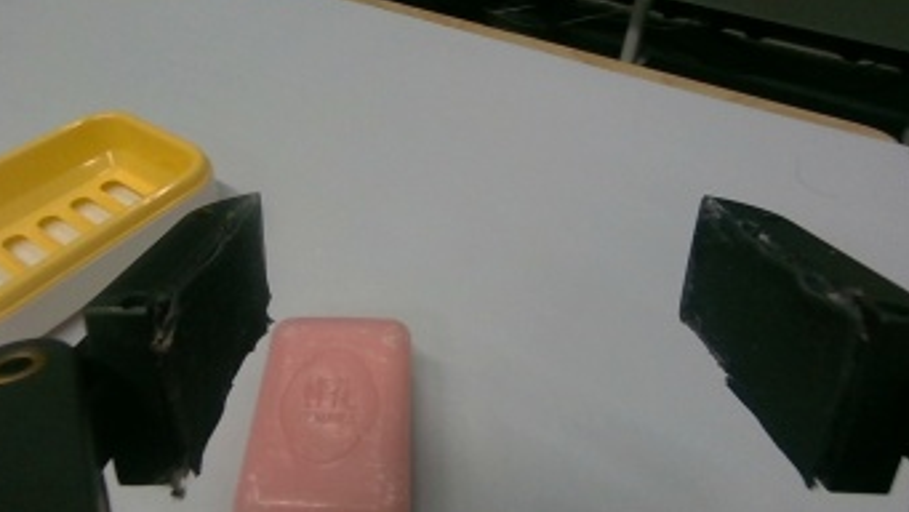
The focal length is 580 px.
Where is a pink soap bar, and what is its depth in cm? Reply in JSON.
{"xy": [326, 420], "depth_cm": 18.6}
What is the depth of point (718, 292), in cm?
8.9
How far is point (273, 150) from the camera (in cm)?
35.2
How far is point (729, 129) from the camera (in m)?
0.383
